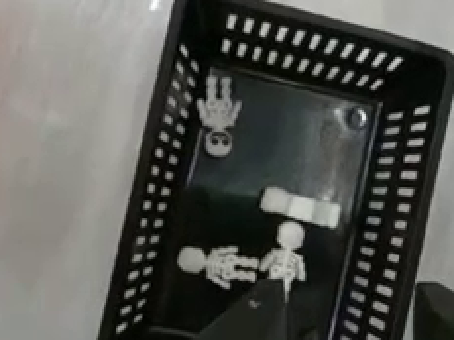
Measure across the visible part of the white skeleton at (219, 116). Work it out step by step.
Physical size ≈ 3.5 cm
Opposite edges: (219, 77), (219, 156)
Size in the image = 156 − 77 = 79 px
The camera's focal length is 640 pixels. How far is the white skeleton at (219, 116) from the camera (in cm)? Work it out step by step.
Distance = focal length × physical size ÷ size in the image = 640 × 3.5 ÷ 79 = 28.4 cm
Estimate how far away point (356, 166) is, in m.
0.29
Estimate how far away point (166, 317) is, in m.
0.28
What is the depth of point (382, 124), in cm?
29.0
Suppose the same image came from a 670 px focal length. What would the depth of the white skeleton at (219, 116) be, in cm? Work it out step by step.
Distance = focal length × physical size ÷ size in the image = 670 × 3.5 ÷ 79 = 29.7 cm
